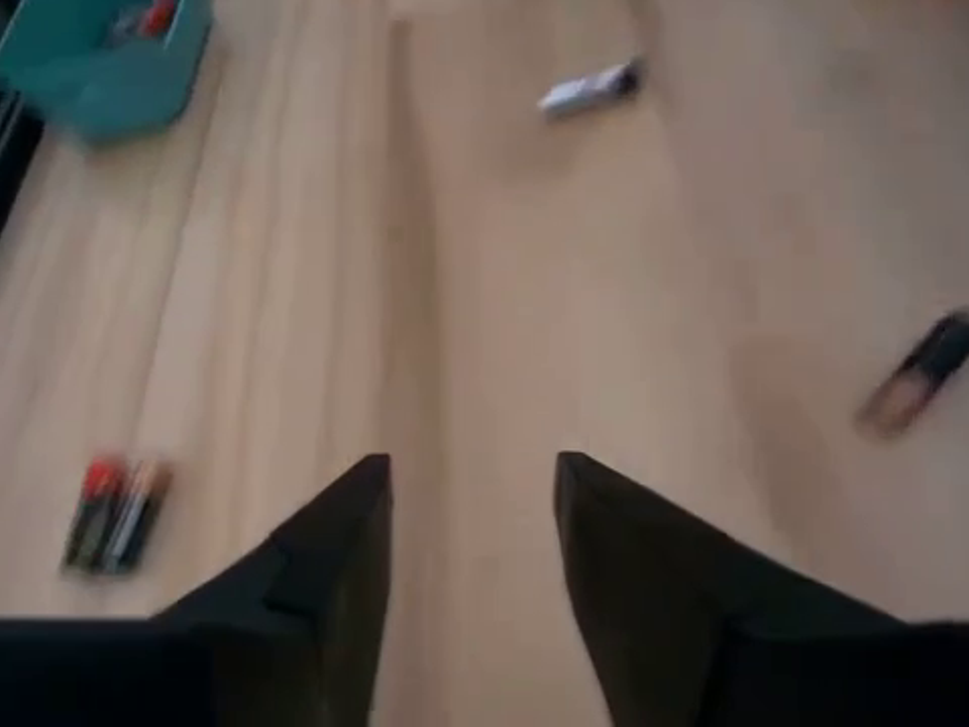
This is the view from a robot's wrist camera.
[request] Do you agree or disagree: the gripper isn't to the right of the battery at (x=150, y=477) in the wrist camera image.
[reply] disagree
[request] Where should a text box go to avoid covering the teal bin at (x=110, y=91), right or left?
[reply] right
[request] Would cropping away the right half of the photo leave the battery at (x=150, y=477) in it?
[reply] yes
